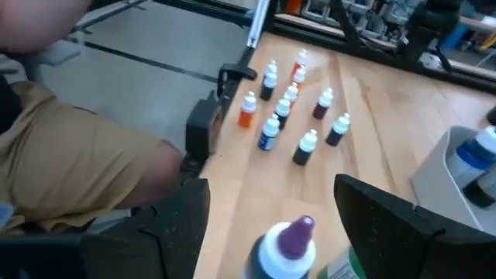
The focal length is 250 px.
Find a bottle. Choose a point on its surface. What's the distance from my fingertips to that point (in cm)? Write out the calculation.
Where the fingertips would meet: pixel (273, 183), depth ~ 10.9 cm
Bottle: pixel (281, 258), depth ~ 12.2 cm
Forward = object depth - fingertip depth = 12.2 - 10.9 = 1.3 cm
Right of the fingertips ~ 0.5 cm
Down from the fingertips ~ 3.9 cm
Distance = sqrt(forward**2 + right**2 + down**2) = sqrt(1.3**2 + 0.5**2 + 3.9**2) = 4.1 cm
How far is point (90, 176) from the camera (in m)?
0.516
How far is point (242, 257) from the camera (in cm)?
21.3
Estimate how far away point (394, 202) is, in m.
0.077
